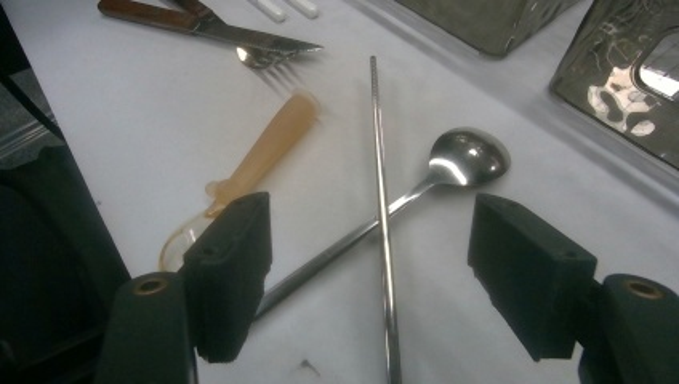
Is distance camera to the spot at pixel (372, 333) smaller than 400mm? yes
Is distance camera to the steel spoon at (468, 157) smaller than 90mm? no
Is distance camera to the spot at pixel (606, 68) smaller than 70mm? no
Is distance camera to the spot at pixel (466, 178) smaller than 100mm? no
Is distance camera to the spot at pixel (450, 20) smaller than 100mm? no
